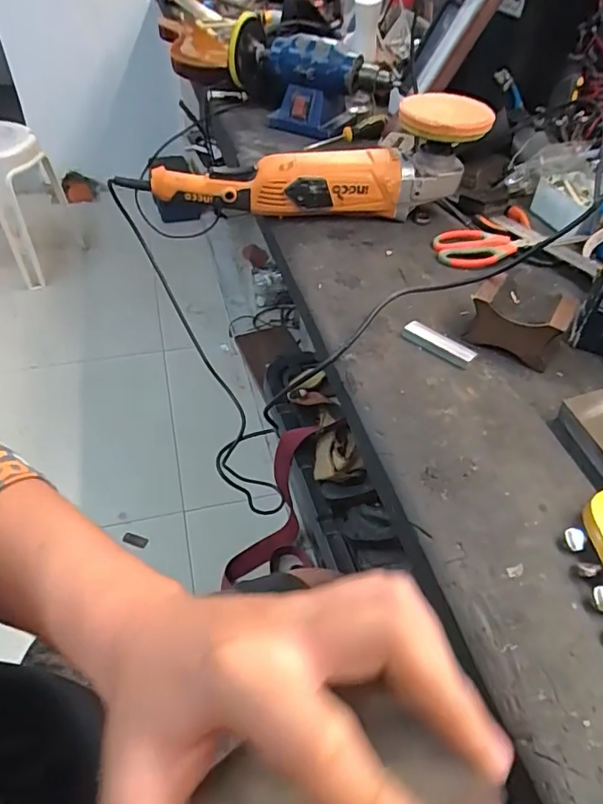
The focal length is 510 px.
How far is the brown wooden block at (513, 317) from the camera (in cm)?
55.2
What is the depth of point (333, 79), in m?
0.906
